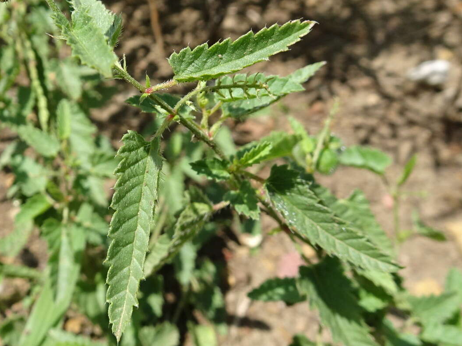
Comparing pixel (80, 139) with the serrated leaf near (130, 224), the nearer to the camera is the serrated leaf near (130, 224).
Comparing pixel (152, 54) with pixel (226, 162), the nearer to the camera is pixel (226, 162).
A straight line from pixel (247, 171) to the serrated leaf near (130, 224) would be 31 mm long.
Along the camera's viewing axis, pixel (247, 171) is 123 mm out.
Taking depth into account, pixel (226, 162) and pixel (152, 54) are 128 mm apart.
